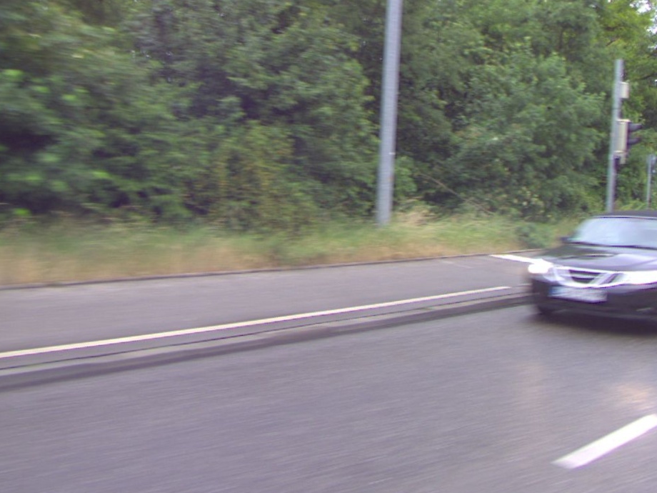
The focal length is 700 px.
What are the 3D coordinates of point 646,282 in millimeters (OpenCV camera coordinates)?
(3807, 398, 9519)

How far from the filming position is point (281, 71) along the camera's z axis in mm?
14606

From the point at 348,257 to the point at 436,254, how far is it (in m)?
2.70

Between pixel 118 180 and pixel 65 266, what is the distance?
2.81 m

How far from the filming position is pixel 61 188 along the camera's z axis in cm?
1042

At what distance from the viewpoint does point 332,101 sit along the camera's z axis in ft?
53.2

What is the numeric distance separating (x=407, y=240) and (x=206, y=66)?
542 centimetres

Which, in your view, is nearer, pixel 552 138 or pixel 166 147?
pixel 166 147

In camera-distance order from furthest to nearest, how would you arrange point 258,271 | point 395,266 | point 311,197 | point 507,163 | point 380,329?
point 507,163 > point 311,197 > point 395,266 > point 258,271 > point 380,329

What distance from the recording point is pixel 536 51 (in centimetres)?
2462

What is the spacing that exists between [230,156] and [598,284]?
7.20 m

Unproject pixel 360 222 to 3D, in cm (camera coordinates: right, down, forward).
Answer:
(67, -52, 1593)

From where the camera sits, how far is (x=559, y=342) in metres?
8.04

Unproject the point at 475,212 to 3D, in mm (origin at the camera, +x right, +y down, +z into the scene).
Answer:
(3931, -925, 20491)

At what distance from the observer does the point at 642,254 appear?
9.75m

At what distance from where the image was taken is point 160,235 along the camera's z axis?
34.8ft

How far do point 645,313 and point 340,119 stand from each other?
8.26 m

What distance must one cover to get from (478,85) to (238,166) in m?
14.4

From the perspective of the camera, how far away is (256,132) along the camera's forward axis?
542 inches

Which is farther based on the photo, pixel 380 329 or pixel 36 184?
pixel 36 184

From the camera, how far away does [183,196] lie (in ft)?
44.0

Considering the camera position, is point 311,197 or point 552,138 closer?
point 311,197

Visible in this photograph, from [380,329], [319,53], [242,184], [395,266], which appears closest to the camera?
[380,329]
